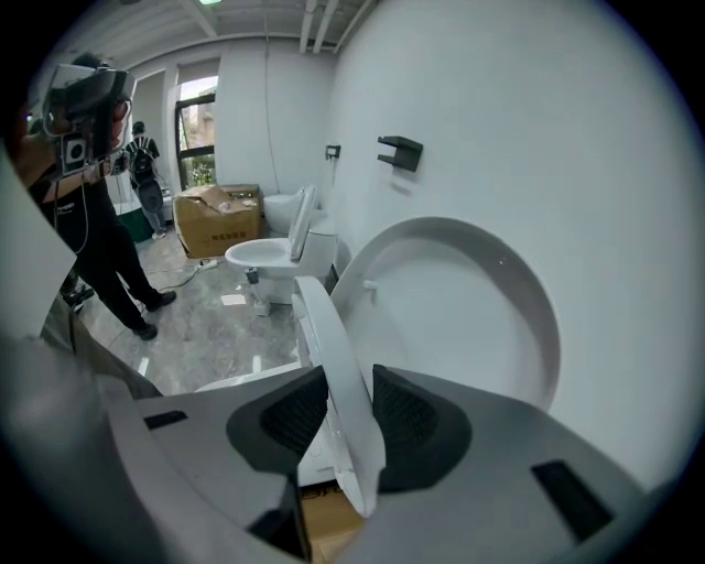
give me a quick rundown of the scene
A gripper with black pads is holding a white toilet seat or lid in a white-walled room with a grey floor. Another toilet with its lid up stands further back near a big cardboard box, and black holders are mounted on the right wall. Two people are on the left, the nearer one in dark clothes holding up a device, with a window behind.

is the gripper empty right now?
No, its jaws are closed on a white toilet seat or lid.

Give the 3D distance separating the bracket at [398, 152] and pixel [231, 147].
95.7 inches.

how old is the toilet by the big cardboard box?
Can't tell from a photo.

